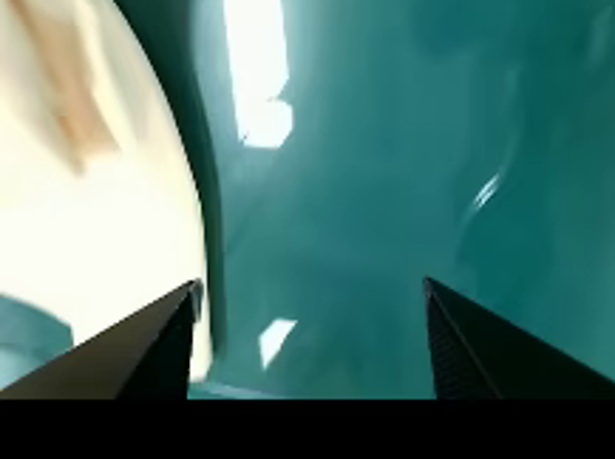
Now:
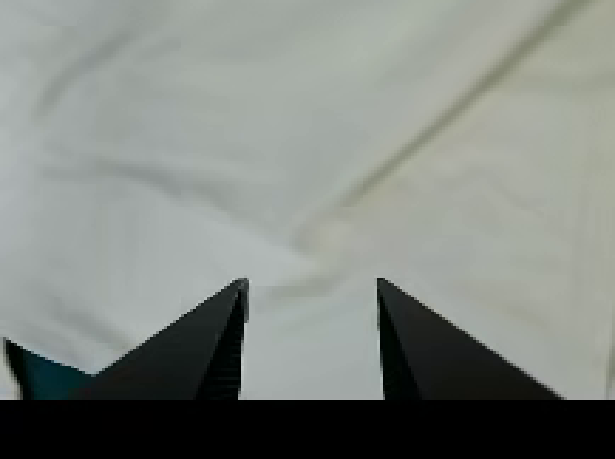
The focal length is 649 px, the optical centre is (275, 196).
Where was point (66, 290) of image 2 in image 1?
out of view
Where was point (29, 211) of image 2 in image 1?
out of view
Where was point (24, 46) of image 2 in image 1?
out of view
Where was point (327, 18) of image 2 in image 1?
out of view
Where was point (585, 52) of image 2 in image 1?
out of view
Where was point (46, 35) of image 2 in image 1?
out of view
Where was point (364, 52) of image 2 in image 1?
out of view
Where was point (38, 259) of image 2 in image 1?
out of view
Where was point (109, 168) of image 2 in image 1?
out of view
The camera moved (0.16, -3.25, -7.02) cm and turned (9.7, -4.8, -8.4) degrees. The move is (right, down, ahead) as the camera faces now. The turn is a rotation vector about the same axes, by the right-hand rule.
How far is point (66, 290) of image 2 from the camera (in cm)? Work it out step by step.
In image 1: out of view, so can't triangulate
Estimated depth ≈ 46.8 cm
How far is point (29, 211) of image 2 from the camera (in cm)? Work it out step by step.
In image 1: out of view, so can't triangulate
Estimated depth ≈ 47.4 cm
